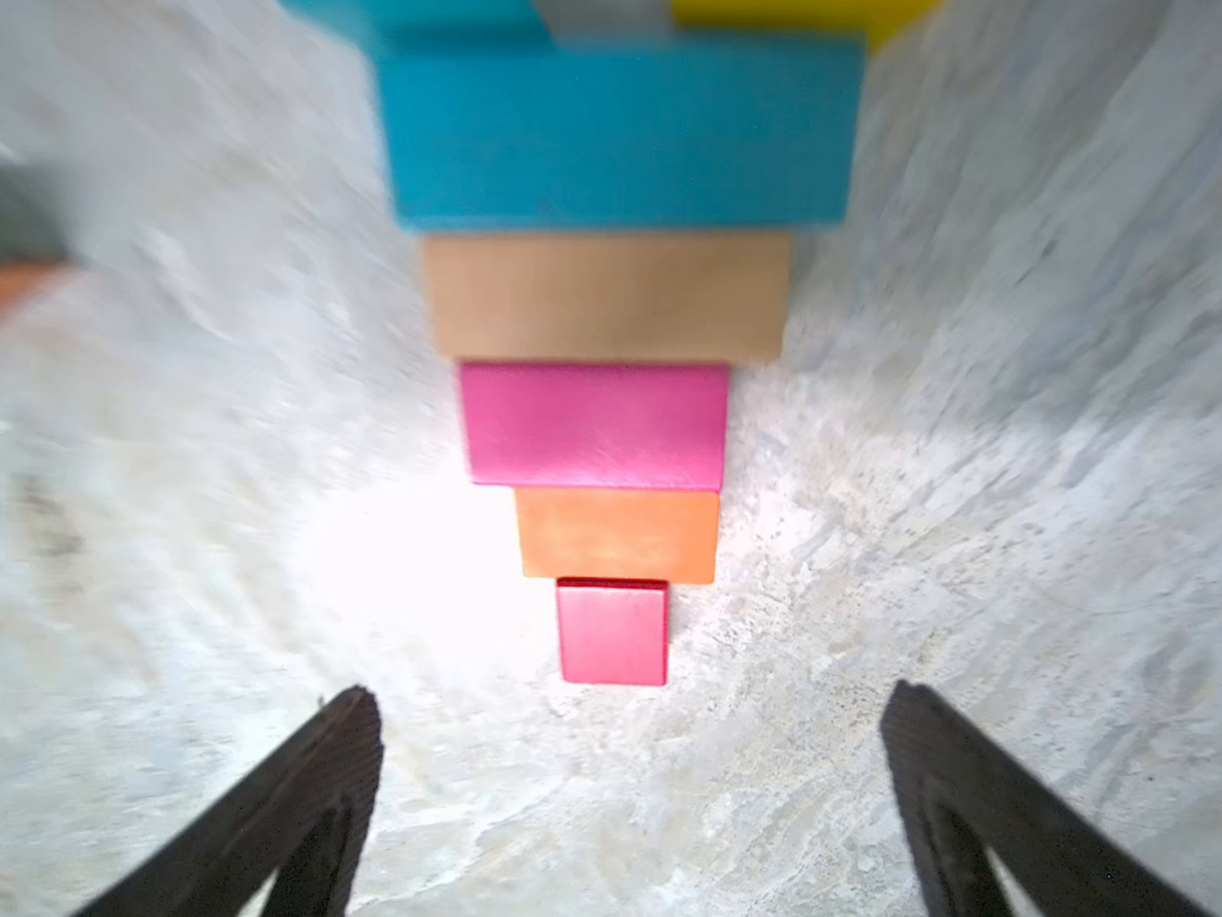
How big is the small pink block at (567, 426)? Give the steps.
True size ~ 5.6 cm
Opposite edges: (465, 425), (725, 428)
Size in pixels = sqrt((725 - 465)**2 + (428 - 425)**2) = 260 px
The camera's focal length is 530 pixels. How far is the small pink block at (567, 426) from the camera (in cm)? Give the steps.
Distance from the camera = focal length * true size / size in pixels = 530 * 5.6 / 260 = 11.4 cm
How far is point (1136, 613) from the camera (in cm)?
14.4
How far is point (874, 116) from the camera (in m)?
0.108
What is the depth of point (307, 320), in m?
0.125
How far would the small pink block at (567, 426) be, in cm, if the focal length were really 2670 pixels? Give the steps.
Distance from the camera = focal length * true size / size in pixels = 2670 * 5.6 / 260 = 57.5 cm
